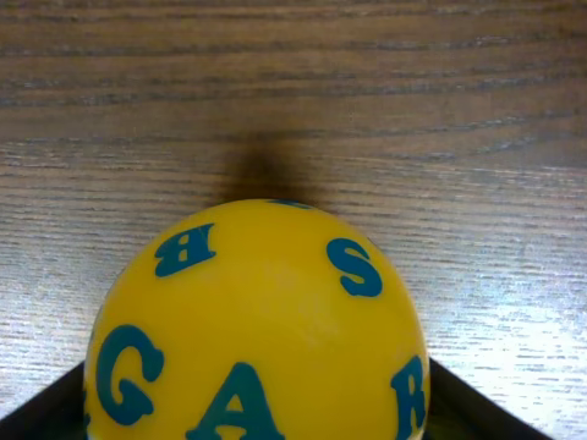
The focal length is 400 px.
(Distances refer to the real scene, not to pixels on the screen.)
The distance separating the spot at pixel (435, 203) and the spot at pixel (535, 333) is roughly 0.053 m.
Out of the spot at pixel (435, 203) and the spot at pixel (247, 418), closest to the camera is the spot at pixel (247, 418).
Measured from the camera, the closer of the spot at pixel (546, 138) and the spot at pixel (137, 302) is the spot at pixel (137, 302).
From the viewpoint of this photo, the spot at pixel (376, 194) is 0.109 m away.
The camera is separated from the spot at pixel (80, 187) by 0.105 m.
The depth of the spot at pixel (535, 333) is 0.124 m.
